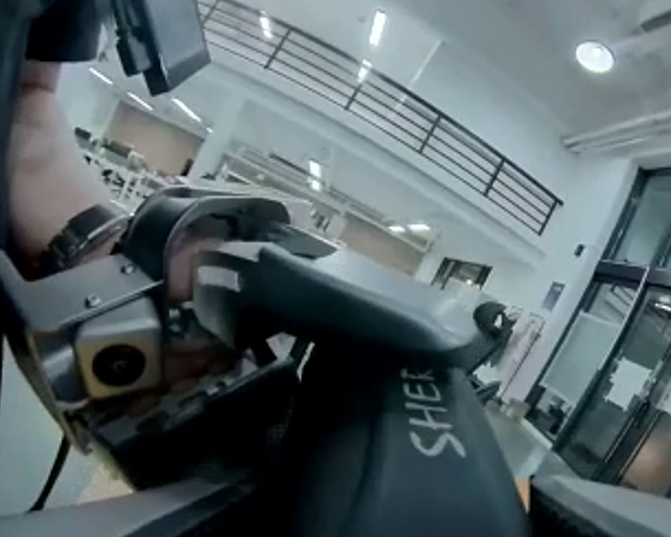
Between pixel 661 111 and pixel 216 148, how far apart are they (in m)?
5.561

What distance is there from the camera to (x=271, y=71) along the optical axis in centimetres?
403.7

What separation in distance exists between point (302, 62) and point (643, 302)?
508.2cm

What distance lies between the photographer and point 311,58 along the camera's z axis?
13.758 feet

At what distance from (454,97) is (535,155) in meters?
1.451

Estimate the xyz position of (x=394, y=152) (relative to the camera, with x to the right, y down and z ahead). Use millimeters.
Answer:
(717, -1482, 4138)

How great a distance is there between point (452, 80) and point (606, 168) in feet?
8.210

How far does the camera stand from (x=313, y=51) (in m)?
4.126

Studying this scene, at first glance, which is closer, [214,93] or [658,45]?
[658,45]

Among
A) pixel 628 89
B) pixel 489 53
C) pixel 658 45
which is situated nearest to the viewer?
pixel 658 45

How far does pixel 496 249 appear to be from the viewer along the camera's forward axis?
467.9cm

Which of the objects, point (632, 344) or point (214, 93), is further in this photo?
point (214, 93)

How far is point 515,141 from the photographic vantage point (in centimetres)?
424.9

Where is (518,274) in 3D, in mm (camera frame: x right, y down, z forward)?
(2736, 30, 4542)

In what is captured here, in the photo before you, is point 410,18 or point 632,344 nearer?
point 632,344

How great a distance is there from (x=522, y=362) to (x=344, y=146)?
11.919 ft

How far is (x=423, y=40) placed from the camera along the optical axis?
4.293m

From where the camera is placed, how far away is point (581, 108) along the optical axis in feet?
13.040

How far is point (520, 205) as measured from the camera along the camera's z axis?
4192 millimetres

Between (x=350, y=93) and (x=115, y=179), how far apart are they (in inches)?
141.87

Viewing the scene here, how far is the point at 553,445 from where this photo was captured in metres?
2.909

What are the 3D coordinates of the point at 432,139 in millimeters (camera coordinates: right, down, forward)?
(1250, -1770, 4286)

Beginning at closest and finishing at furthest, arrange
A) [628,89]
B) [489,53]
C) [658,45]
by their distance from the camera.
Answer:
[658,45] < [628,89] < [489,53]
